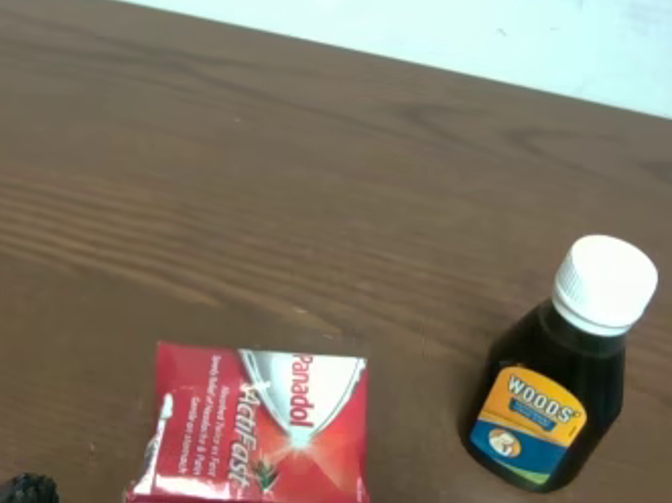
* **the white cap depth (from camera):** 21.4 cm.
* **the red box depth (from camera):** 23.3 cm.
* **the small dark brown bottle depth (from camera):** 24.7 cm.
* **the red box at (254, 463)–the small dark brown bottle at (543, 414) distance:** 10.8 cm.
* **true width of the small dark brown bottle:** 4.8 cm.
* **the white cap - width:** 2.9 cm.
